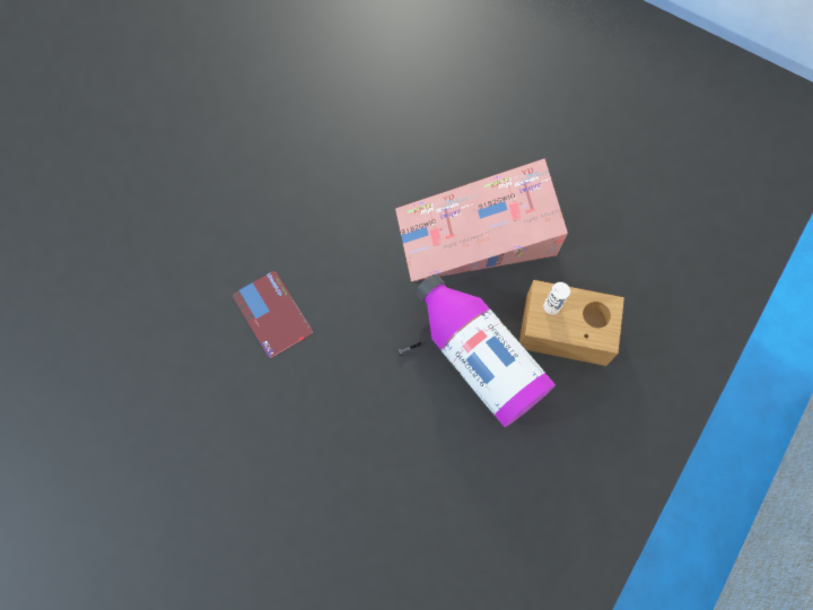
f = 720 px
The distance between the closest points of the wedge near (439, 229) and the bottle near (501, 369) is 0.8 in.
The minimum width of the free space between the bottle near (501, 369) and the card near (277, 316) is 4.6 in.
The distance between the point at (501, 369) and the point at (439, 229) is 7.5 in.
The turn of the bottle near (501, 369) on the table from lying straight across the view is 52 degrees.
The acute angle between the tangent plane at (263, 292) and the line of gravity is 90 degrees.
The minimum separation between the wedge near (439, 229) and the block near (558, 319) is 1.6 in.
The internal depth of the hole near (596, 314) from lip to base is 0.9 in.
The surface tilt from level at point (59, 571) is 0 degrees.
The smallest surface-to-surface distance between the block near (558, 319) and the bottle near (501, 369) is 0.3 in.
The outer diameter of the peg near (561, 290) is 0.7 in.
